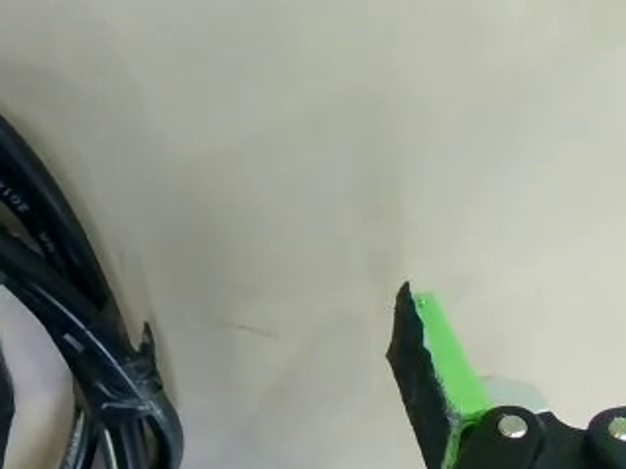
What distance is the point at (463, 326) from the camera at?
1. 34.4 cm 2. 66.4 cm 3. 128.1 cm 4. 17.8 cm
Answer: 4
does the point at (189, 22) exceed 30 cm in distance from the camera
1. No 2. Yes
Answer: 1
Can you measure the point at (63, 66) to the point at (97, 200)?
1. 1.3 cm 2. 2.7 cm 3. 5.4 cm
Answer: 2
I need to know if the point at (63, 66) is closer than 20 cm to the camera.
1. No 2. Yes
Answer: 2
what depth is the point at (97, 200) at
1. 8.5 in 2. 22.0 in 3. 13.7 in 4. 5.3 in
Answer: 4
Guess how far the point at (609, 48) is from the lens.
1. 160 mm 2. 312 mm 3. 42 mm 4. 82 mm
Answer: 1
